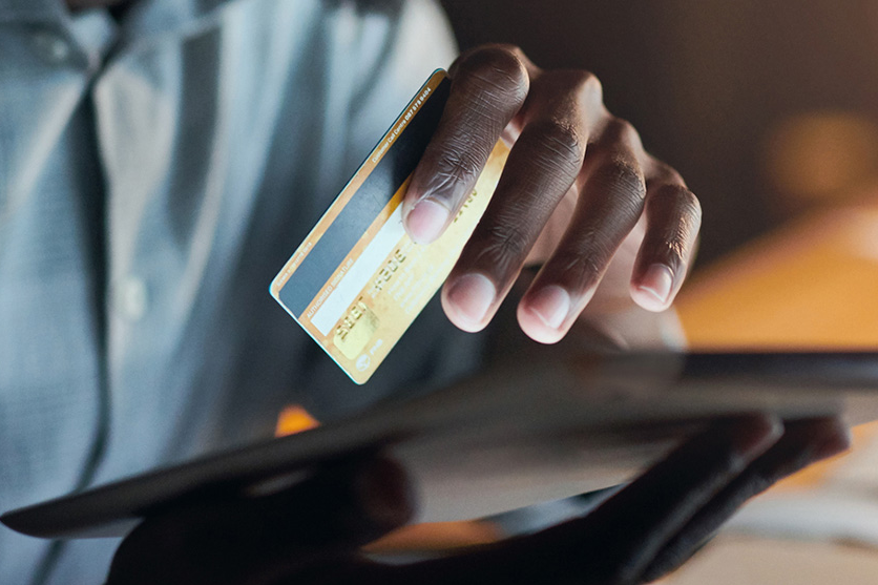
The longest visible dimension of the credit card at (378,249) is 0.082 m.
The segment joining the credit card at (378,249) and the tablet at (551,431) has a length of 0.083 m.
